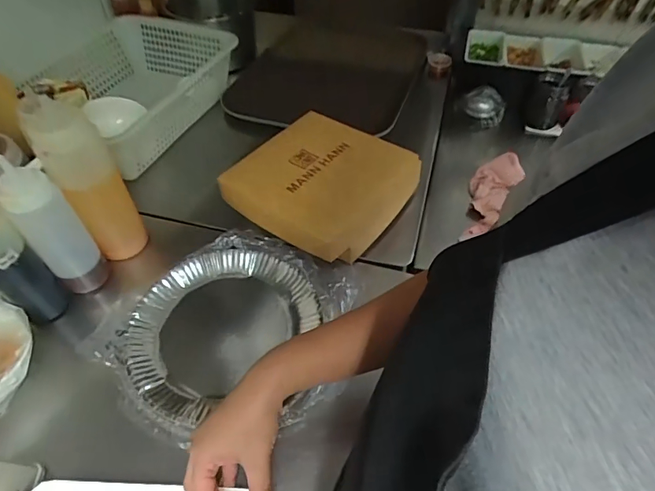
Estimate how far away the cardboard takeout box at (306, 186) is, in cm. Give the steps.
Edge pixels: (252, 152), (393, 221)
Physical size ≈ 23.2 cm
Apparent size = sqrt((393 - 252)^2 + (221 - 152)^2) = 157 px
Focal length ≈ 440 px
Distance from the camera = focal length * physical size / apparent size = 440 * 23.2 / 157 = 65.0 cm
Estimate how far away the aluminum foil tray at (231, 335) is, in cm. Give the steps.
Edge pixels: (94, 353), (357, 289)
Physical size ≈ 32.5 cm
Apparent size = sqrt((357 - 94)^2 + (353 - 289)^2) = 271 px
Distance from the camera = focal length * physical size / apparent size = 440 * 32.5 / 271 = 52.8 cm
